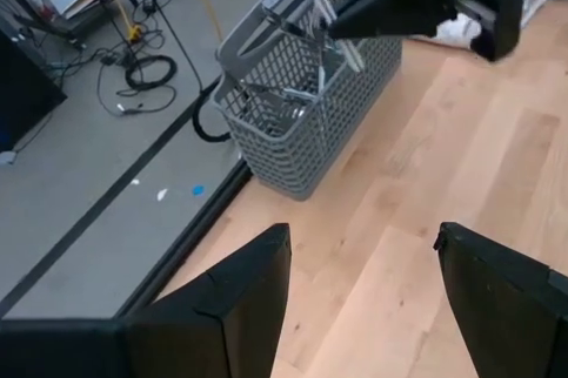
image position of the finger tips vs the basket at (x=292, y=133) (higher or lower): Lower
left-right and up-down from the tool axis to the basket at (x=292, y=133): Left: 0.052 m, down: 0.039 m
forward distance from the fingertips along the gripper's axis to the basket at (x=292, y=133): 0.311 m
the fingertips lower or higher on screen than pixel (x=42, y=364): Higher
